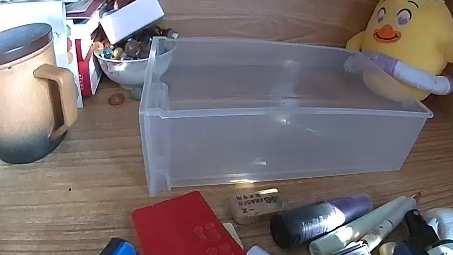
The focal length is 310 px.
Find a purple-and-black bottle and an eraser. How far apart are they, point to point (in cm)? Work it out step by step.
Purple-and-black bottle: at (320, 221), depth ≈ 21.3 cm
Eraser: at (255, 206), depth ≈ 23.0 cm
Difference in the image plane ≈ 4.7 cm
Depth difference = 23.0 − 21.3 = 1.7 cm
Distance = √(difference in the image plane² + depth difference²) = √(4.7² + 1.7²) = 5.0 cm
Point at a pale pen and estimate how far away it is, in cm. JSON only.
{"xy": [360, 227], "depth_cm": 22.3}
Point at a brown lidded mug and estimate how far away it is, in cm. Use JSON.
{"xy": [17, 94], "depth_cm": 18.4}
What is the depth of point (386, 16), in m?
0.389
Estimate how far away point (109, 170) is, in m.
0.244
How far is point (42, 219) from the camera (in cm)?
18.8
